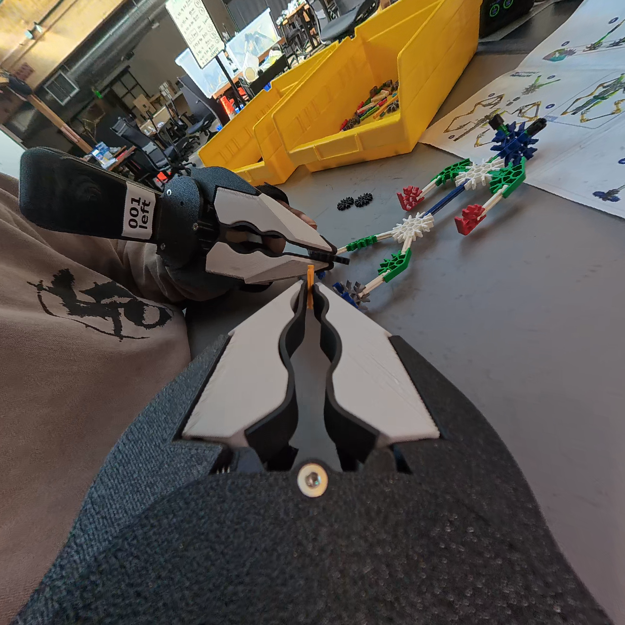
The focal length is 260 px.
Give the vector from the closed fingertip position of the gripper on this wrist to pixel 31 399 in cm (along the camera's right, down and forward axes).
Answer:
(-19.9, 7.6, 3.3)

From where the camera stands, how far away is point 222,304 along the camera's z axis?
1.190ft

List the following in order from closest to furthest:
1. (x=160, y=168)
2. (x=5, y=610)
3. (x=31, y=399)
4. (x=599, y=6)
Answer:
(x=5, y=610), (x=31, y=399), (x=599, y=6), (x=160, y=168)

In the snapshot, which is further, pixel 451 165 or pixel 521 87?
pixel 521 87

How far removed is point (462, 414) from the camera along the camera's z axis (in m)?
0.069

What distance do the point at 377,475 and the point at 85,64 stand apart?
7.654 m

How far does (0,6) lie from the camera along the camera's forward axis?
3999mm

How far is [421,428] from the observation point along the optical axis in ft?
0.216

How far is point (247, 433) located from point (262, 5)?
7.404m

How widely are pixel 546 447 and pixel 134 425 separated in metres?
0.176

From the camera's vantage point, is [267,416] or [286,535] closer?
[286,535]

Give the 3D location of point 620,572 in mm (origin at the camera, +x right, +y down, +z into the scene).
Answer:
(117, 99, 100)

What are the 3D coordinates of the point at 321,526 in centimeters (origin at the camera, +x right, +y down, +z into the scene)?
(0.2, 3.7, 4.6)

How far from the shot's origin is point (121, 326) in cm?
28.2

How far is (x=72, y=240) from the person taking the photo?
31.8 cm

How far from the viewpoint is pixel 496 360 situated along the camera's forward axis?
16.0 cm

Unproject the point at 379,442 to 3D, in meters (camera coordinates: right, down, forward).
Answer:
(0.016, 0.031, 0.064)

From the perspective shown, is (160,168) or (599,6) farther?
(160,168)

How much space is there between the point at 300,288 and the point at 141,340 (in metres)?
0.242

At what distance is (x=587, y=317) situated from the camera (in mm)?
150

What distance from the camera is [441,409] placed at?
0.070 metres

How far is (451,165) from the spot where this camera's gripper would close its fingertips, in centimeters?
22.9

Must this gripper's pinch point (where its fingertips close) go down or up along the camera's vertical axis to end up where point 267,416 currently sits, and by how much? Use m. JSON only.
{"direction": "down", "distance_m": 0.041}

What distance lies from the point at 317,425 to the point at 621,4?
0.524 meters

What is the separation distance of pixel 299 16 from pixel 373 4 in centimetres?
280.7

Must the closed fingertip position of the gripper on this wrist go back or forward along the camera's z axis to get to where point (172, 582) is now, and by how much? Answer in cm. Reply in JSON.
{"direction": "back", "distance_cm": 11.3}

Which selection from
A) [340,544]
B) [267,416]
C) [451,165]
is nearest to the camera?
[340,544]
